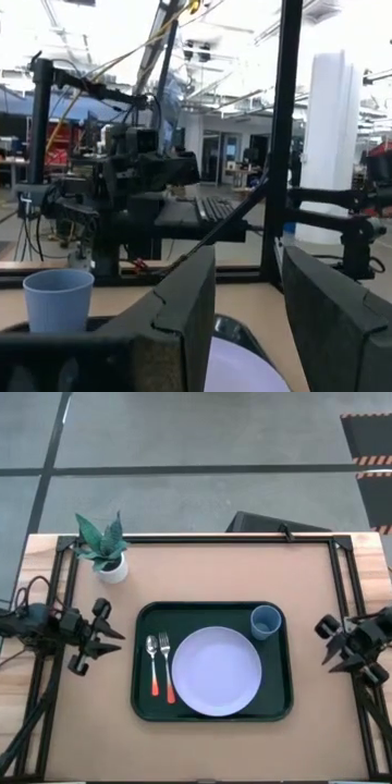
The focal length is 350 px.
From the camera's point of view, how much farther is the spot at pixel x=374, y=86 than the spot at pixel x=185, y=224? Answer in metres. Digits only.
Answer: 4.38
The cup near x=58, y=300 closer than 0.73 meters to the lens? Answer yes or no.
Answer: yes
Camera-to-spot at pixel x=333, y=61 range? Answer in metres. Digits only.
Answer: 4.40
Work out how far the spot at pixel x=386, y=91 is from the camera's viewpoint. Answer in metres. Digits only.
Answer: 5.72
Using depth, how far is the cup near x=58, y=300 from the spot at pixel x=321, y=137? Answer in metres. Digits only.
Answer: 4.63
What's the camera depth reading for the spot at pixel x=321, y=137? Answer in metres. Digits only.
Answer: 4.61
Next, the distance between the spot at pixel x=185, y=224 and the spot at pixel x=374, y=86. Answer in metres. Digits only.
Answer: 5.68
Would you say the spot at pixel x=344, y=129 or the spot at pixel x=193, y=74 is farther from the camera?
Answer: spot at pixel x=193, y=74
